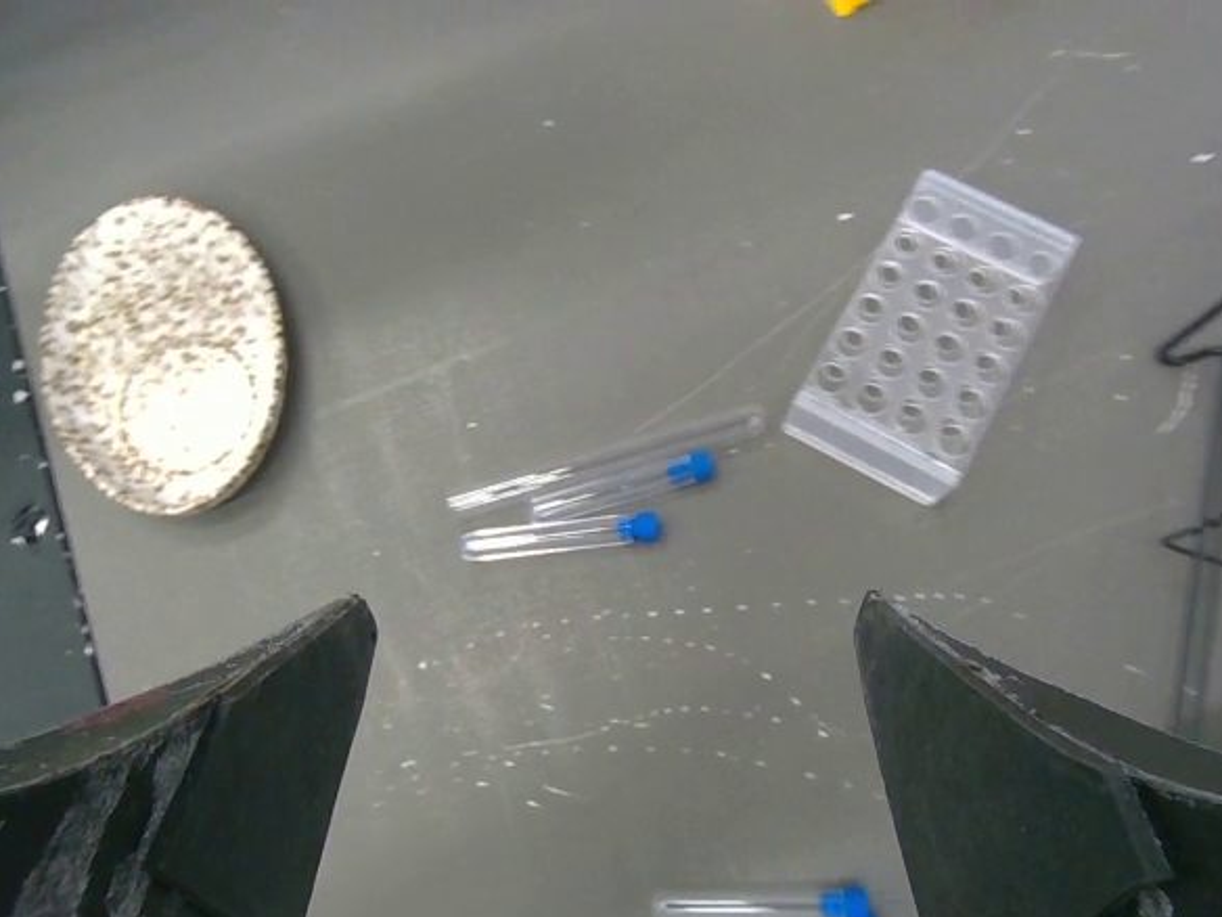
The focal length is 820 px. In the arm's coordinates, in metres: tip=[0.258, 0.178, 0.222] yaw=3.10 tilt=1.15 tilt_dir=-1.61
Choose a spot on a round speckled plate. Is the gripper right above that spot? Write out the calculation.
Round speckled plate: pixel (164, 350)
Going straight down, the gripper lands at: (620, 692)
Gap right in the picture: about -0.221 m
Gap up in the picture: about 0.158 m
Picture right, in the arm's axes = (cos(yaw), sin(yaw)) = (cos(3.10), sin(3.10)) = (-0.999, 0.042)
Picture up, in the arm's axes = (-sin(yaw), cos(yaw)) = (-0.042, -0.999)
Move = gap right * picture right + gap up * picture up = -0.221 * (-0.999, 0.042) + 0.158 * (-0.042, -0.999) = (0.214, -0.167) m
Target = tip + move = (0.258, 0.178) + (0.214, -0.167) = (0.472, 0.011) m
Distance to move = sqrt(0.214^2 + (-0.167)^2) = 0.271 m
Lined up (within 0.02 m)? 0.271 >= 0.02, so no
